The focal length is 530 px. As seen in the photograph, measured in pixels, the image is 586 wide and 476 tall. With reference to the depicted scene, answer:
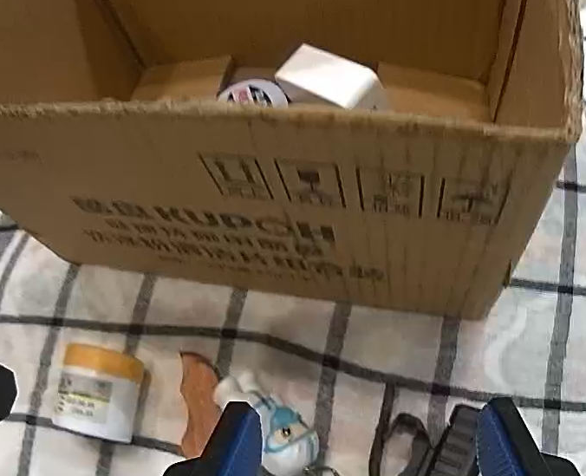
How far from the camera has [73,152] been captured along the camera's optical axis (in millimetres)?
154

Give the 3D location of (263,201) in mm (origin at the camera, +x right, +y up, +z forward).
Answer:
(-9, 11, 158)

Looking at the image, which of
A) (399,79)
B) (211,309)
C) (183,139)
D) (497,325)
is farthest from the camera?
(399,79)

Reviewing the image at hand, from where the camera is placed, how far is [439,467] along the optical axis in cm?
18.8

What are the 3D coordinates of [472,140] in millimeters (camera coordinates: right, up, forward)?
(37, 21, 108)

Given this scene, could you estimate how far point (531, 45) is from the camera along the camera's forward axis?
16.8 cm

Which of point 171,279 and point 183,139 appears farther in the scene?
point 171,279

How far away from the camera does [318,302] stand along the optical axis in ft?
0.836

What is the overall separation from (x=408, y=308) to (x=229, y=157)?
0.417ft

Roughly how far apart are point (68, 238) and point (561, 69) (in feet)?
0.716

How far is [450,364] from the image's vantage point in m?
0.229

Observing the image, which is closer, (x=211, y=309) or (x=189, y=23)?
(x=211, y=309)

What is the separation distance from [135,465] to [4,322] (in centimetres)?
12.3

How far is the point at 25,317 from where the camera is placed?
0.928ft

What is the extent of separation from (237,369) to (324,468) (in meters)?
0.063

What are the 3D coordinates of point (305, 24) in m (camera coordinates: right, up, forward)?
(0.004, 0.116, 0.276)

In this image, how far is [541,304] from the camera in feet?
0.762

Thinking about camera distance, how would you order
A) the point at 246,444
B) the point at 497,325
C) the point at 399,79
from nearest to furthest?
the point at 246,444 < the point at 497,325 < the point at 399,79

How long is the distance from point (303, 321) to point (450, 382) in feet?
0.244

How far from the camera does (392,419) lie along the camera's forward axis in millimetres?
223

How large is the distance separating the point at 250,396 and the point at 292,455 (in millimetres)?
33

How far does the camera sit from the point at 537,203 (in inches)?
4.99

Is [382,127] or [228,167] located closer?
[382,127]
